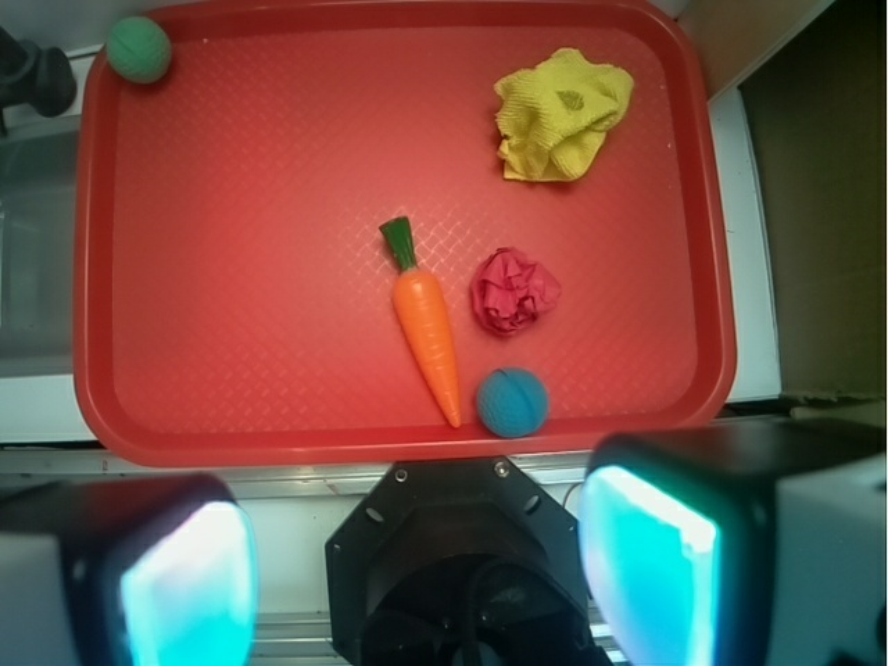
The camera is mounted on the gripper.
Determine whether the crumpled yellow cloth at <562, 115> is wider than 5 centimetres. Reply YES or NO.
YES
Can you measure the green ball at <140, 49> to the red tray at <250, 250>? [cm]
14.3 centimetres
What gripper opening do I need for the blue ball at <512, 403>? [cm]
3.9 centimetres
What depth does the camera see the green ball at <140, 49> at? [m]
0.263 metres
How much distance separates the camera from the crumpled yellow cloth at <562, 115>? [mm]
248 millimetres
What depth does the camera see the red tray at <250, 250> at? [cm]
28.3 centimetres
